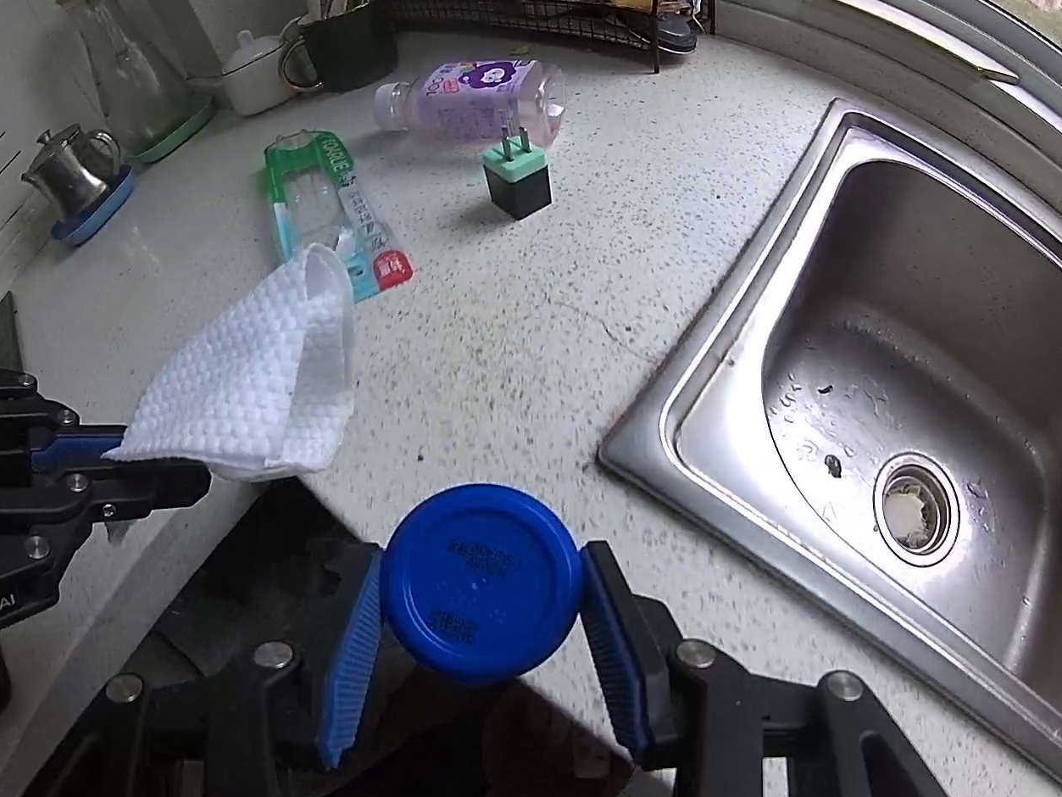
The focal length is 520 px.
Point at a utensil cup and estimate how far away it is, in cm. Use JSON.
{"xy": [349, 48], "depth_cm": 39.8}
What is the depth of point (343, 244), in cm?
29.6
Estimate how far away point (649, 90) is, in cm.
34.3
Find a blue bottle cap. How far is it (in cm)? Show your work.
Position in the image: (482, 580)
Edge pixels: (391, 535), (570, 629)
Apparent size = √((570 - 391)² + (629 - 535)²) = 202 px
Real size ≈ 4.4 cm
Distance = focal length × real size / apparent size = 520 × 4.4 / 202 = 11.3 cm
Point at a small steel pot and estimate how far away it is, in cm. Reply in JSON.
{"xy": [78, 171], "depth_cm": 38.6}
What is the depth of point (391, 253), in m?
0.290
